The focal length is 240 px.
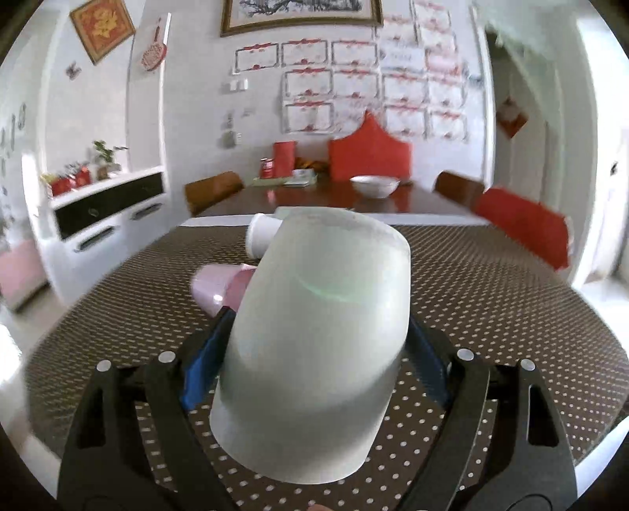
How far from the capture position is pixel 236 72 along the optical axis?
1.135 m

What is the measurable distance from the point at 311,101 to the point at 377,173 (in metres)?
0.563

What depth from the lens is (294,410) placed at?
67mm

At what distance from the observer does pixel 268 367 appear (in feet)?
0.241

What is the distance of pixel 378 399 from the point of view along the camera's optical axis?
7.6 centimetres

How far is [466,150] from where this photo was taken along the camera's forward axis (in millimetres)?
1230

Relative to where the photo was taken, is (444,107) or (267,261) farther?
(444,107)

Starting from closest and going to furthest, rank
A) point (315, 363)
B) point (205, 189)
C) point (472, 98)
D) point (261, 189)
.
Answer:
point (315, 363), point (205, 189), point (261, 189), point (472, 98)

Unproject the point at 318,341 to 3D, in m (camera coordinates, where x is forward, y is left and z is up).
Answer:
(0.075, -0.001, -0.032)

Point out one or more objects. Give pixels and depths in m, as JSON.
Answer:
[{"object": "polka-dot tablecloth", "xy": [511, 315], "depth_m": 0.219}, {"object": "frosted white cup", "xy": [319, 334], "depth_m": 0.076}]

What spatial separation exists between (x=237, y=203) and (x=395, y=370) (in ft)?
2.557

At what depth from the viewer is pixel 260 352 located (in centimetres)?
7.7

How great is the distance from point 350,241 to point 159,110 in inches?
69.48

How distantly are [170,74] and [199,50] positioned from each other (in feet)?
0.869

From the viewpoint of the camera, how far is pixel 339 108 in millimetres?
1208

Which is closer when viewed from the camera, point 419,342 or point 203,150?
point 419,342

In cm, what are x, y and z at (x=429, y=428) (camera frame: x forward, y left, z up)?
(12.3, -8.3, -13.6)

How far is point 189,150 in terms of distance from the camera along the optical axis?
133.0cm
